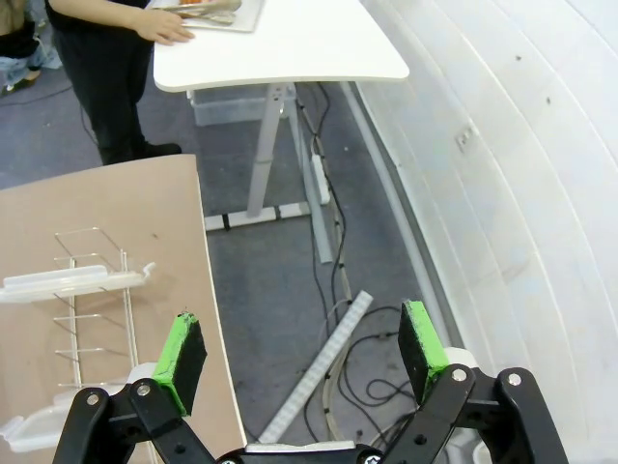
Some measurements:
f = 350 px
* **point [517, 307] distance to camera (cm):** 117.9
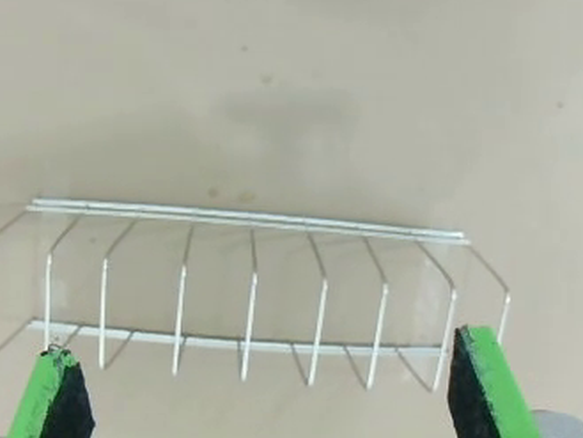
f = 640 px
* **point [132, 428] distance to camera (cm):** 45.0
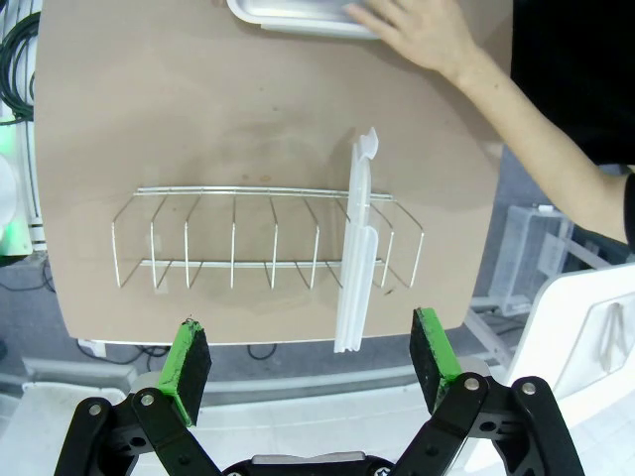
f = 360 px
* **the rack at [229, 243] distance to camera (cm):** 41.3
